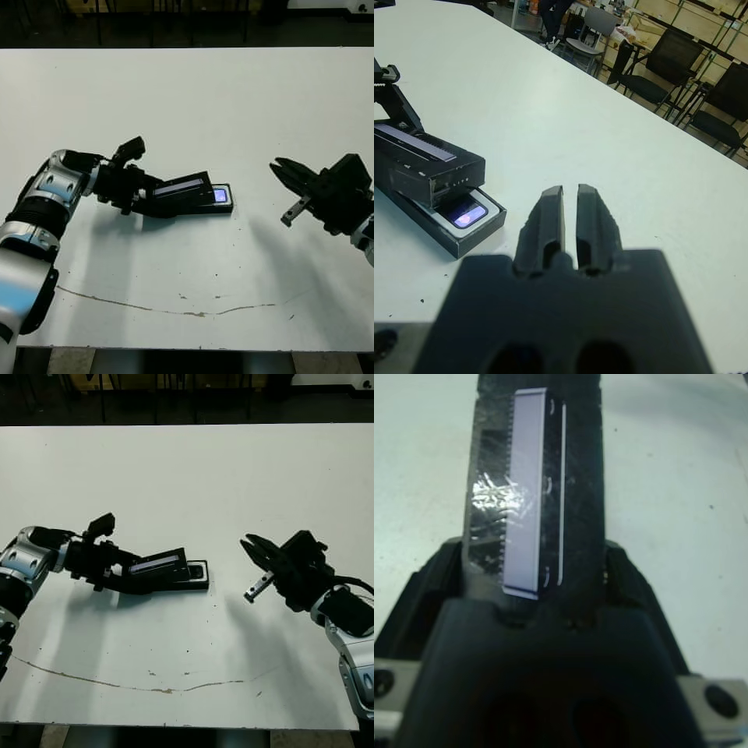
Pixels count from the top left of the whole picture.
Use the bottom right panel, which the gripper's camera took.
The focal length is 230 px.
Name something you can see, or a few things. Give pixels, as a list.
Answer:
- lid [531,491]

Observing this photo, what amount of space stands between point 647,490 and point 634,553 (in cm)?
5.7

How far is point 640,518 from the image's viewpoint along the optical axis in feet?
0.557

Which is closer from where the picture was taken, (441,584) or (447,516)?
(441,584)

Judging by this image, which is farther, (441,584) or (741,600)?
(741,600)

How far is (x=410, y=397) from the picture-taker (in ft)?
0.448

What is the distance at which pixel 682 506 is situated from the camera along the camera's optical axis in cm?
19.1

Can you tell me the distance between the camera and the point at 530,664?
0.149 ft

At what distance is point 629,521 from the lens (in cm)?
16.5

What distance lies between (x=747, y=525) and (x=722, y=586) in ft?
0.242

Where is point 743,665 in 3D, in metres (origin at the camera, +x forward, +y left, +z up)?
(0.159, -0.117, -0.067)

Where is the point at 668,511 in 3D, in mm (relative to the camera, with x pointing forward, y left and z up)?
(183, -80, 37)

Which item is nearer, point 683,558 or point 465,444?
point 465,444

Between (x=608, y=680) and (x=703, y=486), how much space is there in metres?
0.216

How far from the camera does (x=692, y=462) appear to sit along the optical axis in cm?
21.7

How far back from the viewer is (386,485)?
0.112 metres

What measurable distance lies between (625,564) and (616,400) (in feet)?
0.607

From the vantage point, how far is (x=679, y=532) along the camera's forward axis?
0.588 feet
